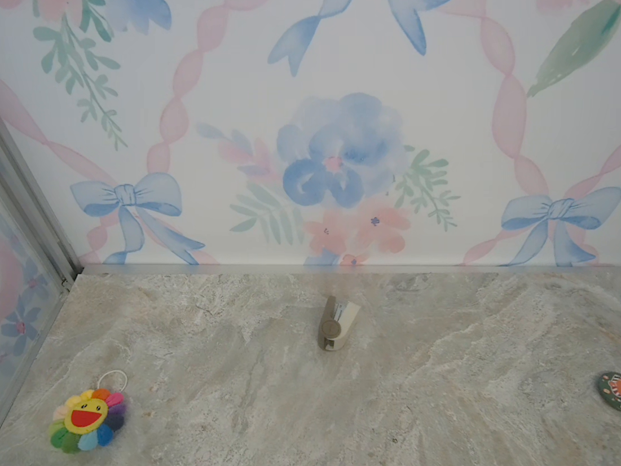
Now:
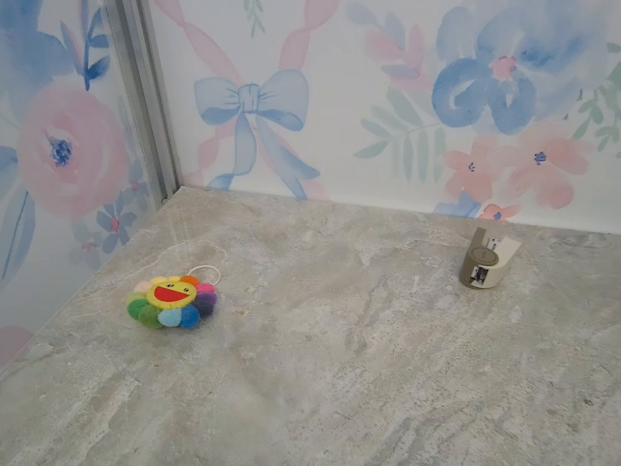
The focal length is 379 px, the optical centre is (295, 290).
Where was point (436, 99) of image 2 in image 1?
[287, 187]
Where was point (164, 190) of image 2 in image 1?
[61, 273]
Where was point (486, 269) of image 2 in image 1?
[332, 340]
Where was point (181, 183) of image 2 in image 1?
[77, 265]
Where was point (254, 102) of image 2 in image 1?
[131, 197]
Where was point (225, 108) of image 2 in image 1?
[105, 203]
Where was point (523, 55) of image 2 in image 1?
[346, 155]
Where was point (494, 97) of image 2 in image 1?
[331, 184]
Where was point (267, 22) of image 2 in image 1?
[128, 139]
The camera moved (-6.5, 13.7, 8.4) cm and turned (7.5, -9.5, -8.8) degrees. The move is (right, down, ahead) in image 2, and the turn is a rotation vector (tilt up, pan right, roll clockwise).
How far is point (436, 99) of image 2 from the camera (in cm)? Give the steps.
In image 1: (287, 187)
Lens distortion: small, but non-square pixels can throw off triangulation
Depth ~ 40.2 cm
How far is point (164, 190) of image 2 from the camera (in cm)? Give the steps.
In image 1: (61, 273)
Lens distortion: small, but non-square pixels can throw off triangulation
Depth ~ 51.4 cm
